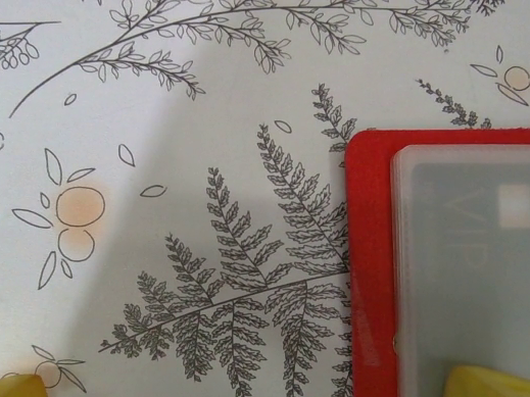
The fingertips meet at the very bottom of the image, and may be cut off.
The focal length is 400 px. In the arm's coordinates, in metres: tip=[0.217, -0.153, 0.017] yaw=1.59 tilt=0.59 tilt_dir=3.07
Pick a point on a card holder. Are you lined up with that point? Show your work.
Card holder: at (372, 306)
Where the gripper would land: (243, 385)
Offset right in the picture ≈ 0.033 m
Offset up in the picture ≈ 0.019 m
Picture right, in the arm's axes = (cos(yaw), sin(yaw)) = (cos(1.59), sin(1.59)) = (-0.019, 1.000)
Picture up, in the arm's axes = (-sin(yaw), cos(yaw)) = (-1.000, -0.019)
Move = offset right · picture right + offset up · picture up = 0.033 · (-0.019, 1.000) + 0.019 · (-1.000, -0.019) = (-0.020, 0.033) m
Target = tip + move = (0.217, -0.153) + (-0.020, 0.033) = (0.197, -0.120) m
Length of the move = √((-0.020)² + 0.033²) = 0.039 m
Lined up (within 0.02 m)? 0.039 ≥ 0.02, so no
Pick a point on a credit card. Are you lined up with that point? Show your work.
Credit card: at (479, 235)
Where the gripper would land: (243, 385)
Offset right in the picture ≈ 0.063 m
Offset up in the picture ≈ 0.037 m
Picture right, in the arm's axes = (cos(yaw), sin(yaw)) = (cos(1.59), sin(1.59)) = (-0.019, 1.000)
Picture up, in the arm's axes = (-sin(yaw), cos(yaw)) = (-1.000, -0.019)
Move = offset right · picture right + offset up · picture up = 0.063 · (-0.019, 1.000) + 0.037 · (-1.000, -0.019) = (-0.038, 0.062) m
Target = tip + move = (0.217, -0.153) + (-0.038, 0.062) = (0.179, -0.091) m
Length of the move = √((-0.038)² + 0.062²) = 0.073 m
Lined up (within 0.02 m)? 0.073 ≥ 0.02, so no
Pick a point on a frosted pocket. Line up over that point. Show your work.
Frosted pocket: at (404, 255)
Where the gripper would land: (243, 385)
Offset right in the picture ≈ 0.043 m
Offset up in the picture ≈ 0.032 m
Picture right, in the arm's axes = (cos(yaw), sin(yaw)) = (cos(1.59), sin(1.59)) = (-0.019, 1.000)
Picture up, in the arm's axes = (-sin(yaw), cos(yaw)) = (-1.000, -0.019)
Move = offset right · picture right + offset up · picture up = 0.043 · (-0.019, 1.000) + 0.032 · (-1.000, -0.019) = (-0.033, 0.042) m
Target = tip + move = (0.217, -0.153) + (-0.033, 0.042) = (0.184, -0.111) m
Length of the move = √((-0.033)² + 0.042²) = 0.053 m
Lined up before the move (within 0.02 m)? 0.053 ≥ 0.02, so no
